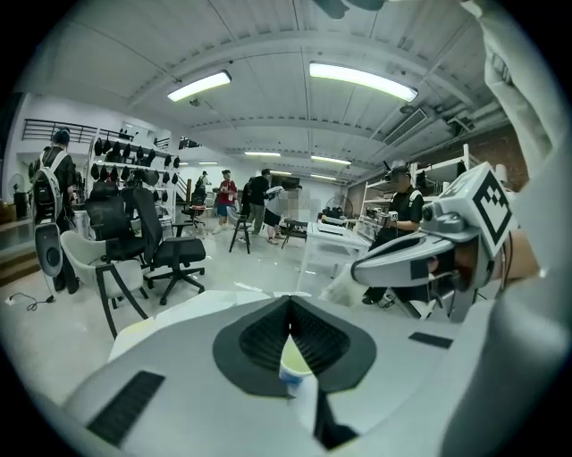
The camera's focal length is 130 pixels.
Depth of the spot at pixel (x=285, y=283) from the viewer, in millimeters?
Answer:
About 1717 mm
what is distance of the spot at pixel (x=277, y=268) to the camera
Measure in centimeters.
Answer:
About 207.8 cm
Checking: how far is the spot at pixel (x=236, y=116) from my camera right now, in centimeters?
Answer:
About 253.7 cm
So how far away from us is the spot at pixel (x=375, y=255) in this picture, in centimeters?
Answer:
About 13.8 cm
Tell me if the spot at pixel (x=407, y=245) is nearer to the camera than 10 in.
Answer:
Yes
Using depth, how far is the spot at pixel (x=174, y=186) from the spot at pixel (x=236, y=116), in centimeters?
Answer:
About 226.7 cm
